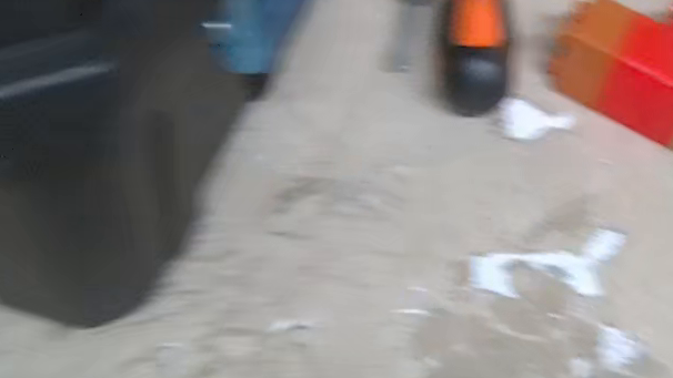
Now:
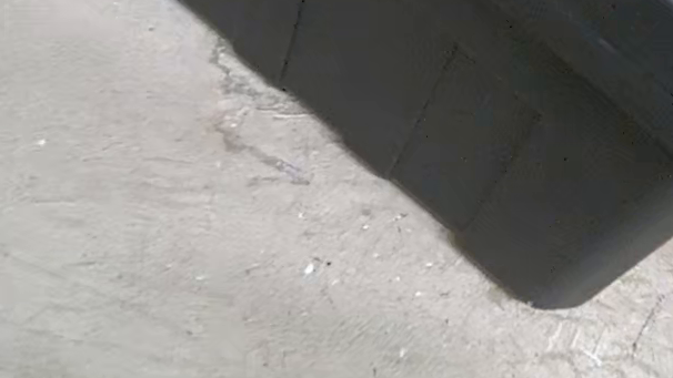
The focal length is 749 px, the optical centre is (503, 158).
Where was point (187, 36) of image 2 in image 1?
out of view
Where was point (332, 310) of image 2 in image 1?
out of view
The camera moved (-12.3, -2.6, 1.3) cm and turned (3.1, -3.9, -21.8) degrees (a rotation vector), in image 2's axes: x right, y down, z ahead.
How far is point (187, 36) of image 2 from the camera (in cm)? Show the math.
In image 1: out of view, so can't triangulate
Estimated depth ~ 21.6 cm
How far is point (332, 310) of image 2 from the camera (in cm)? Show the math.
In image 1: out of view, so can't triangulate
Estimated depth ~ 19.1 cm
